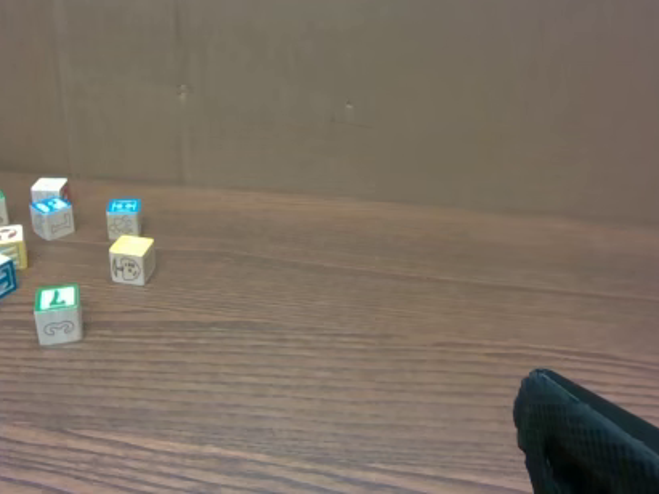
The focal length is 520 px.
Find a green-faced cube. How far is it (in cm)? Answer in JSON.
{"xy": [56, 303], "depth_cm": 36.9}
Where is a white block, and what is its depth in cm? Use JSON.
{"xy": [50, 210], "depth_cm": 50.2}
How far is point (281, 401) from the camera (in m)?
0.338
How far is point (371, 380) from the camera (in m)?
0.357
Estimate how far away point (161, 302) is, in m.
0.428
